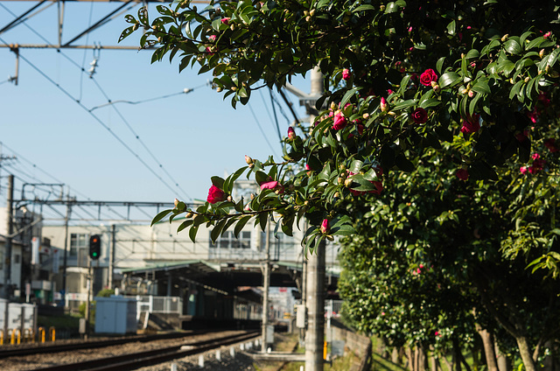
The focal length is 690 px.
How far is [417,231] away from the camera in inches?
345

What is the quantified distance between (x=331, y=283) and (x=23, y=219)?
90.1 ft

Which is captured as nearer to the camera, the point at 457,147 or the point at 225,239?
the point at 457,147

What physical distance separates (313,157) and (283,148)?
530 millimetres

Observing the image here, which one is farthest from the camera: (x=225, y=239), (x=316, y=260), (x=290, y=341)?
(x=225, y=239)

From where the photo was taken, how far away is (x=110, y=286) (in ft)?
173

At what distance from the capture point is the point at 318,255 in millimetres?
11656

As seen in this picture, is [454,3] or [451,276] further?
[451,276]

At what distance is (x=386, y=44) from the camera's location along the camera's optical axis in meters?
4.55

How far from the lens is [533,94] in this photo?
3127mm

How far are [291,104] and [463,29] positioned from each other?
858 centimetres

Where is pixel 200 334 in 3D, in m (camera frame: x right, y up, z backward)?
(-6.16, -11.61, -53.38)

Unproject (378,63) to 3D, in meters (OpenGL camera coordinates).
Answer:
(0.64, 0.80, -4.47)

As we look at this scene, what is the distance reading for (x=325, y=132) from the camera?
402cm

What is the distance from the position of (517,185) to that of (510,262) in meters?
2.66

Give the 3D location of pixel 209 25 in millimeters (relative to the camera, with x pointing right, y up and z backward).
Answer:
(-453, 1027, -4410)

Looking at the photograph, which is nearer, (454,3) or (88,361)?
(454,3)

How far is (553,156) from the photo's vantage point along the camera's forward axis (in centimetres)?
722

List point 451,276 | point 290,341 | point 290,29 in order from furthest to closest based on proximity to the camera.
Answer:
1. point 290,341
2. point 451,276
3. point 290,29

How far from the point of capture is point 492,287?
10016 mm

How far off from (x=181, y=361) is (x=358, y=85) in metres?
22.2

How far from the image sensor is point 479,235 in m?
9.34

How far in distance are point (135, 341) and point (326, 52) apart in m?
35.9
